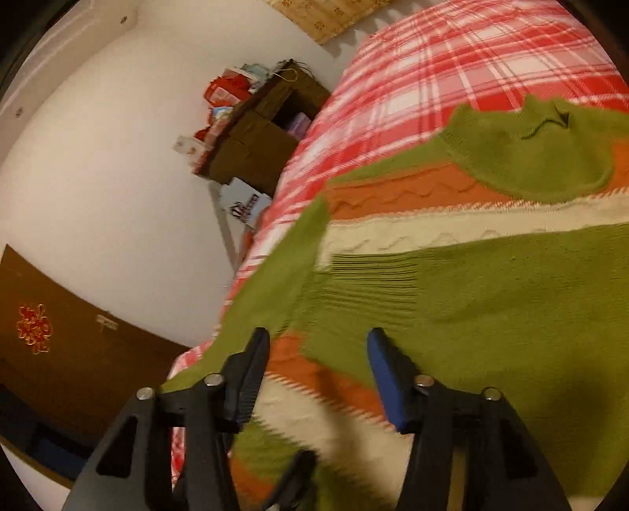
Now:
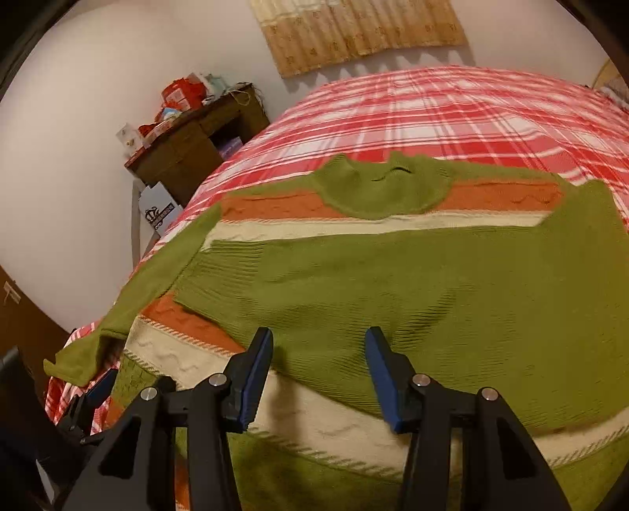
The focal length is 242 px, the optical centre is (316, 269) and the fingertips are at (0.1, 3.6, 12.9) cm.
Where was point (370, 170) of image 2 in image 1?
[511, 122]
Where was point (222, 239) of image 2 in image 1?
[344, 250]
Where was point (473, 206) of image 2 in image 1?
out of view
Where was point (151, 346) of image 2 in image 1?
[279, 407]
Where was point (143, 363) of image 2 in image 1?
[271, 427]
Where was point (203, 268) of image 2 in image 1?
[330, 299]
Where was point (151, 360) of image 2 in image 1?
[283, 425]
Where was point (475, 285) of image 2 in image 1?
out of view
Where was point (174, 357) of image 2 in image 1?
[312, 423]
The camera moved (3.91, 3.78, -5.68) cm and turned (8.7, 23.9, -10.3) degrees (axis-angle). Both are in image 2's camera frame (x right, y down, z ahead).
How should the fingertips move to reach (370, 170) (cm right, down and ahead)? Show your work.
In image 1: (511, 122)
Lens distortion: too large to triangulate
Depth by eye ≈ 21.4 cm
Right of the camera ≈ 5.2 cm
Down from the camera ≈ -9.6 cm
Offset = (right, down, depth) - fingertips = (5.2, -9.6, 21.4) - (0.1, 3.6, 12.9) = (5.1, -13.2, 8.5) cm
If I closed now, would that point be between the fingertips? no
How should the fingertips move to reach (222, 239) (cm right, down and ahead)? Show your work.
In image 1: (344, 250)
Lens distortion: small
With the camera's turn undone = (344, 250) rotated by (-8.7, -23.9, 10.3) degrees = (241, 283)
Parallax in y = 283 - 239 = 44 px
Pixels from centre = 283 - 269 = 14 px
Depth = (focal length · move down - pixels from centre · move ahead) / parallax = (242 · 3.78 - 14 · (-5.68)) / 44 = (914.76 - (-79.52)) / 44 = 994.28 / 44 = 22.6 cm
Right of the camera ≈ -9.3 cm
Down from the camera ≈ -3.1 cm
Offset = (right, down, depth) - fingertips = (-9.3, -3.1, 22.6) - (0.1, 3.6, 12.9) = (-9.4, -6.7, 9.7) cm
If I closed now, would that point be between the fingertips? no
